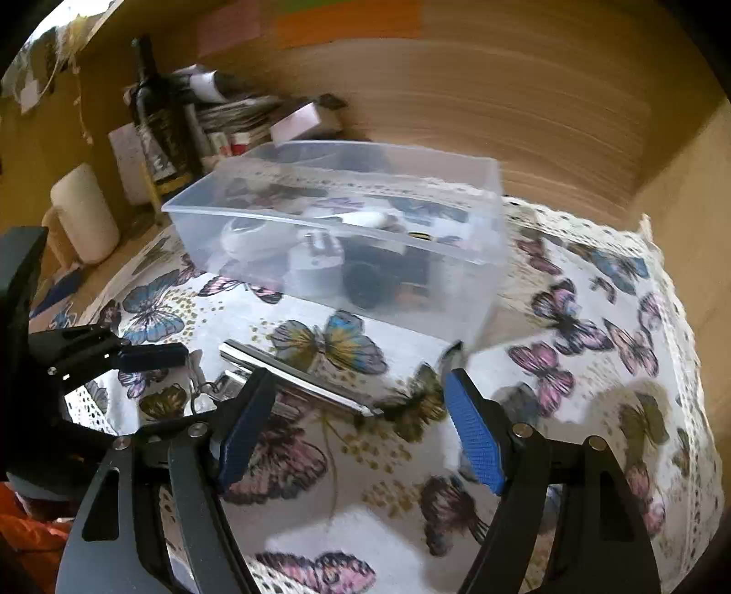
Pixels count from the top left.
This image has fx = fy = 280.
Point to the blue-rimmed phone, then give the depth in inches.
I can't answer that: there isn't a blue-rimmed phone in the photo.
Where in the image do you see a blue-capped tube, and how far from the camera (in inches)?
This photo doesn't show any blue-capped tube.
